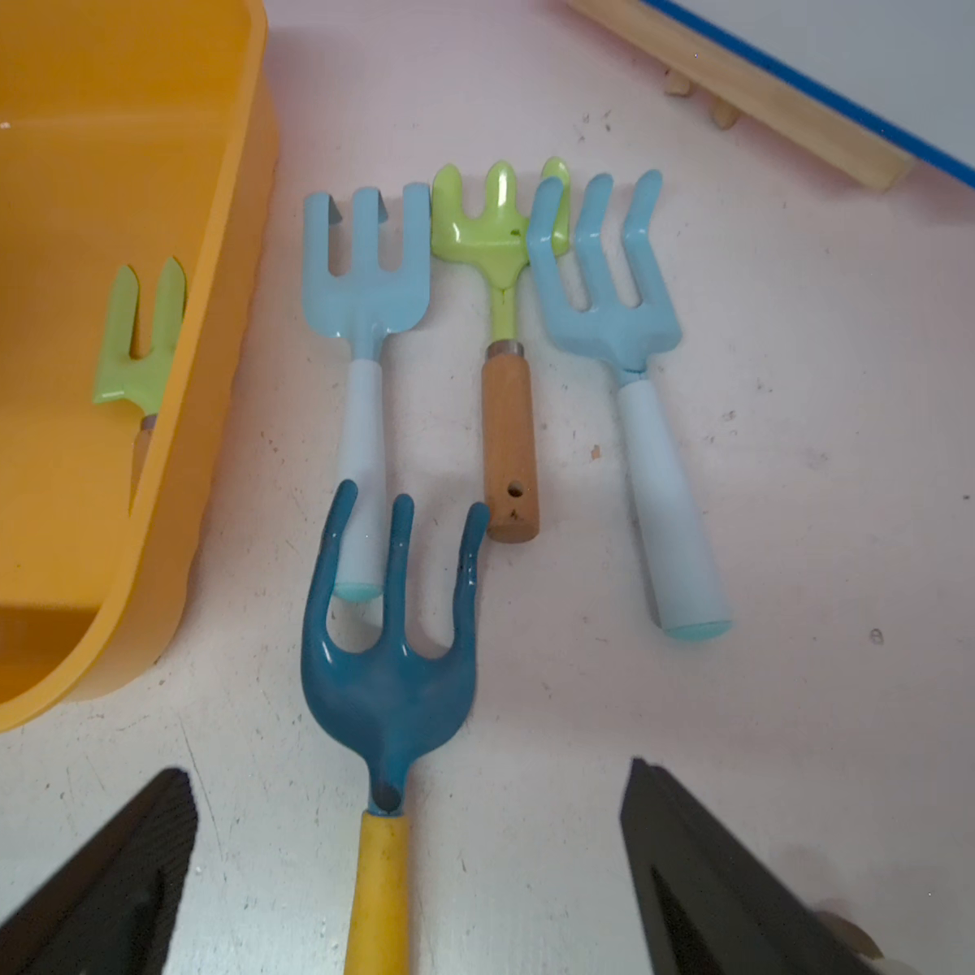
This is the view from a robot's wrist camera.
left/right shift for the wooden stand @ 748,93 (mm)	162 to the right
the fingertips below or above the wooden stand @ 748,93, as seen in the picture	below
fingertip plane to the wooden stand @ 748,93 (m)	0.262
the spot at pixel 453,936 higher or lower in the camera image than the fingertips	lower
